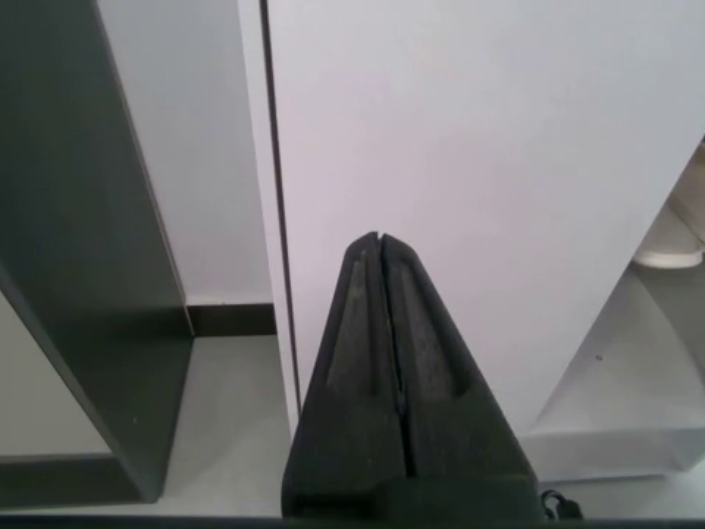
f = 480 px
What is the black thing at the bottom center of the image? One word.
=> Gripper
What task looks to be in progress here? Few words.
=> Unclear, possibly opening a cabinet door
Has the spot at pixel (617, 75) got more than 11 cm of space between it and the camera? (yes/no)
=> Yes
Now find how far the spot at pixel (356, 83) is from the point at (702, 221).
=> 34.7 cm
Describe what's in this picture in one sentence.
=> A closed black gripper points at a plain white panel, with a dark grey panel on the left and an open white compartment holding a pale object on the right.
Compared with the point at (702, 221), is the spot at pixel (356, 83) closer to the camera? (yes/no)
=> Yes
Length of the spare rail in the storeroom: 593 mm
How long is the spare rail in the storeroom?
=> The spare rail is 593 mm long.
For this photo, is the spot at pixel (379, 91) or the spot at pixel (605, 232) closer to the camera?
=> The spot at pixel (379, 91)
